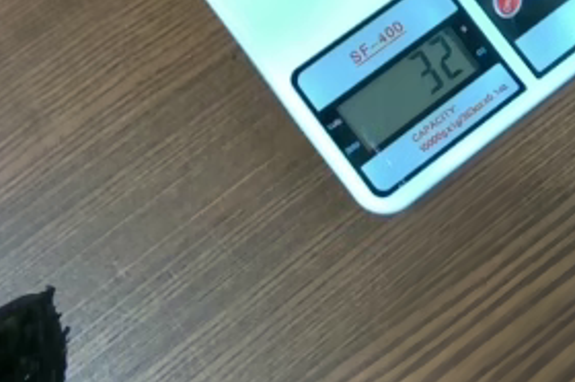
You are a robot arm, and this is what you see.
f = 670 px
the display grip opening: 20 mm
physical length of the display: 51 mm
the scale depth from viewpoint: 246 mm
